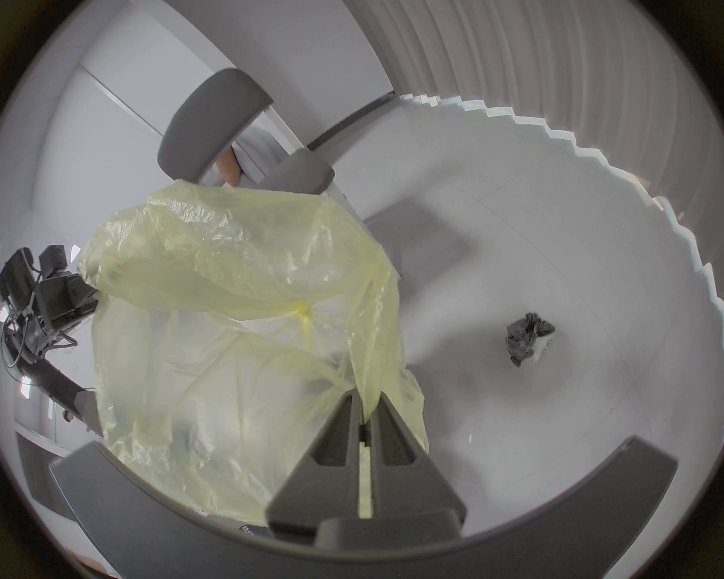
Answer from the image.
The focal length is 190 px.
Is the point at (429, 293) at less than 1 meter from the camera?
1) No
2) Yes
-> 2)
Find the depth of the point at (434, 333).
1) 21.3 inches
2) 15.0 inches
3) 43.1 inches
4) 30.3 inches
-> 1)
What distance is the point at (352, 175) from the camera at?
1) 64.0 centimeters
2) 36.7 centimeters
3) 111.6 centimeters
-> 3)
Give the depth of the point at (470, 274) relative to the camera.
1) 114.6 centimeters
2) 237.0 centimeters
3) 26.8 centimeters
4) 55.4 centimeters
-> 4)
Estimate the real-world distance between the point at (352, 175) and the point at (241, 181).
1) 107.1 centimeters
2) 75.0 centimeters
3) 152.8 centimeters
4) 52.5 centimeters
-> 2)
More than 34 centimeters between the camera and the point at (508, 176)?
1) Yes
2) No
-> 1)
